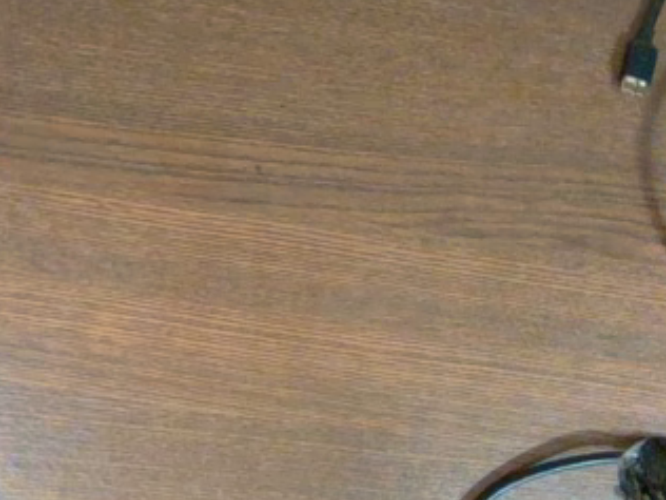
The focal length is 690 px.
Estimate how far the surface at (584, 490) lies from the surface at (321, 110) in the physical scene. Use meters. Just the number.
0.229
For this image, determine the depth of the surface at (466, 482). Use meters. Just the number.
0.340
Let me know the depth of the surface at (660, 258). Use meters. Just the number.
0.353
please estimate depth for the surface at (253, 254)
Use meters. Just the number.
0.335
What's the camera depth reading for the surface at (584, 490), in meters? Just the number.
0.345
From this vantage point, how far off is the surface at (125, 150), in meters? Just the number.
0.332
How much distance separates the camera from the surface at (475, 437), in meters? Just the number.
0.341
